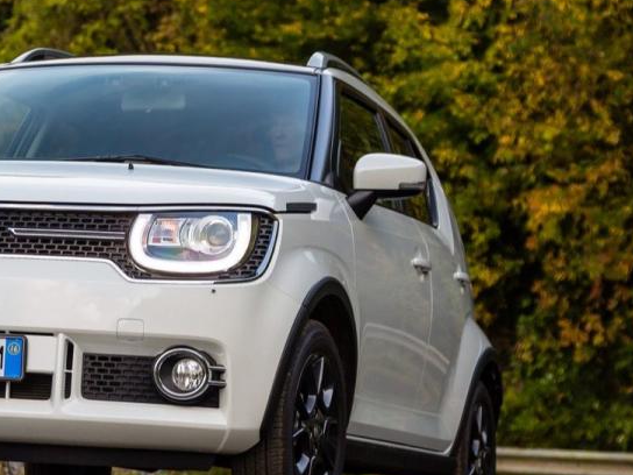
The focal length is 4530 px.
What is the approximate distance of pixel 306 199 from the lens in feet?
51.2

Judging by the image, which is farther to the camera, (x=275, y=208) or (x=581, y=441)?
(x=581, y=441)

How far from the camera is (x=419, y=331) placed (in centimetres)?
1824

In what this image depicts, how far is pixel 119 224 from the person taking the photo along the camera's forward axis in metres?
14.9

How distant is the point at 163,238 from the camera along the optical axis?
1487 cm

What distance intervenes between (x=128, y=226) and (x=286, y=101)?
2.87 m

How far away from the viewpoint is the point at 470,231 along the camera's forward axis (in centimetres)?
5388

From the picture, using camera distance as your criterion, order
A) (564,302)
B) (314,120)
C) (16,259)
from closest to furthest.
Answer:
(16,259)
(314,120)
(564,302)

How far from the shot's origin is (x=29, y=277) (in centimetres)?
1475

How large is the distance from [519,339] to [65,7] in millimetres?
21343

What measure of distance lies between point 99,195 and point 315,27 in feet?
140

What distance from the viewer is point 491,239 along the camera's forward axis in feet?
175

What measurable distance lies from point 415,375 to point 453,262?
2052 mm

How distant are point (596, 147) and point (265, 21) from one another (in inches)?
437

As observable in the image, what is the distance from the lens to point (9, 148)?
1759 centimetres

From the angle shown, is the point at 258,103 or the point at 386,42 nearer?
the point at 258,103

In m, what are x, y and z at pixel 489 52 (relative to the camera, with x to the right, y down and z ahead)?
(2.00, -2.13, 52.36)

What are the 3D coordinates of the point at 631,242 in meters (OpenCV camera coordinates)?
(3.48, 0.06, 50.18)

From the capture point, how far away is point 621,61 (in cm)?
4879

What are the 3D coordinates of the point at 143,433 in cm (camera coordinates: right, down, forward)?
(-56, 63, 1461)

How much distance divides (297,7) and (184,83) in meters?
41.6

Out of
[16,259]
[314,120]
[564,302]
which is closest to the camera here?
[16,259]
